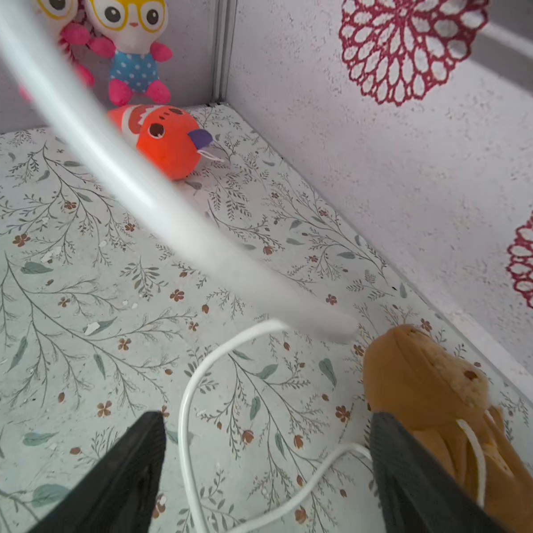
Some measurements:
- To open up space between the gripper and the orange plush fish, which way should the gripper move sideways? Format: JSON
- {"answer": "right"}
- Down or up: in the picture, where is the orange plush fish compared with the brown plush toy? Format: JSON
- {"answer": "up"}
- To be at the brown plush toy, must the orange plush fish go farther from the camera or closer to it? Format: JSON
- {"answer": "closer"}
